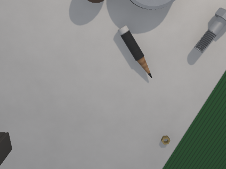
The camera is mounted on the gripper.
Q1. I want to know how far the nut at (167, 141) is from the camera.
A1. 41.2 centimeters

Q2. Estimate the distance that separates the bolt at (215, 28) and the nut at (167, 141).
A2. 19.7 centimeters

Q3. How far is the bolt at (215, 28) from where the picture was taken?
A3. 33.8 centimeters

Q4. What depth does the camera see the surface at (106, 117) at?
A4. 40.8 centimeters

Q5. Guess how far the marker at (134, 47) is from the lens.
A5. 35.7 centimeters

Q6. Give me the range from the camera to the surface at (102, 23).
A6. 36.4 centimeters

